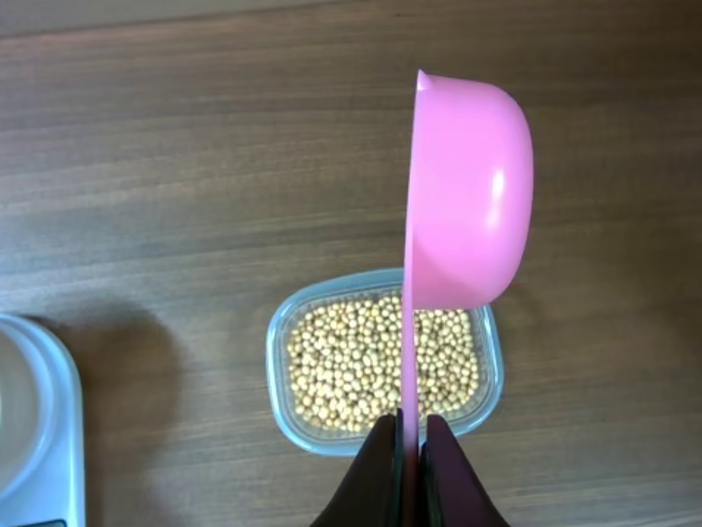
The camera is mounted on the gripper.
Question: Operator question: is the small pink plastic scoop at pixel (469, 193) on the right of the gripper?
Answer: Yes

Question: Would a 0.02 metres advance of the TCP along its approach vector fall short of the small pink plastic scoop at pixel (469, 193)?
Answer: Yes

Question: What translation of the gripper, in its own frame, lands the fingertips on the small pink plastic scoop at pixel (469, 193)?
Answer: Right by 0.013 metres, up by 0.040 metres and forward by 0.035 metres

